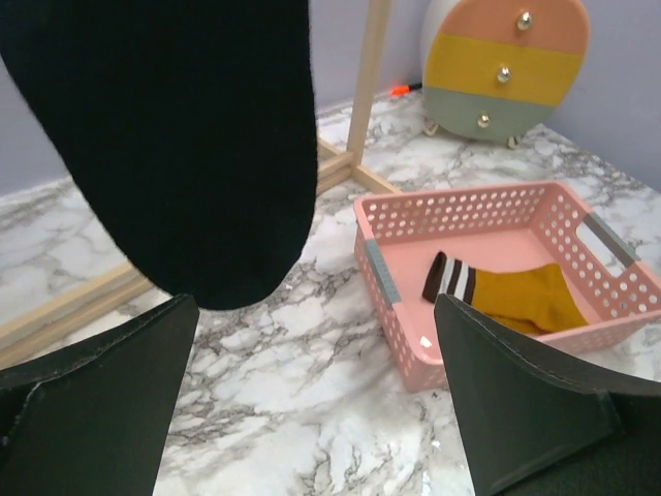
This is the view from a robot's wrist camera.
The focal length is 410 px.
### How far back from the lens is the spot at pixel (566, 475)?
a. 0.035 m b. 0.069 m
b.

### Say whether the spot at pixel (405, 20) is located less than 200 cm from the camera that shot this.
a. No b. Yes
b.

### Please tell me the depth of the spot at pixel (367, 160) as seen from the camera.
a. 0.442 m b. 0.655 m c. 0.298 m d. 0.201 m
b.

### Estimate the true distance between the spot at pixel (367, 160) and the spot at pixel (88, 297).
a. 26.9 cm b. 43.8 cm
b.

